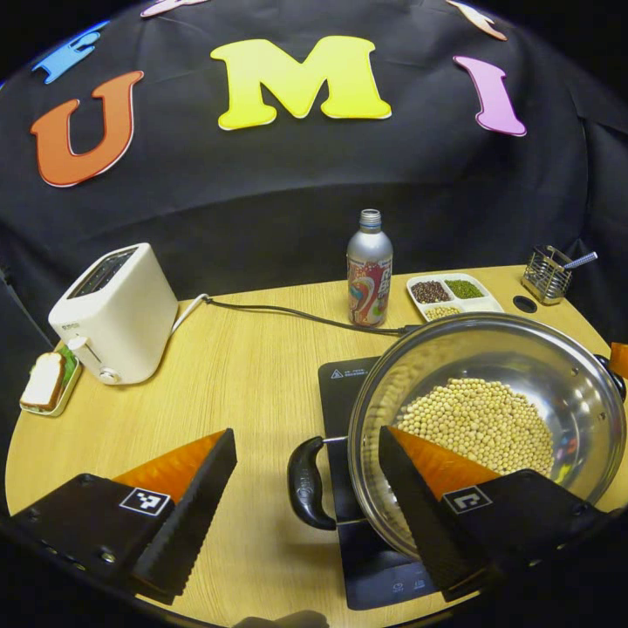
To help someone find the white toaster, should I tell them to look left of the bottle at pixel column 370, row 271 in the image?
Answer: yes
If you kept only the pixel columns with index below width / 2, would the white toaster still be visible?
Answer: yes
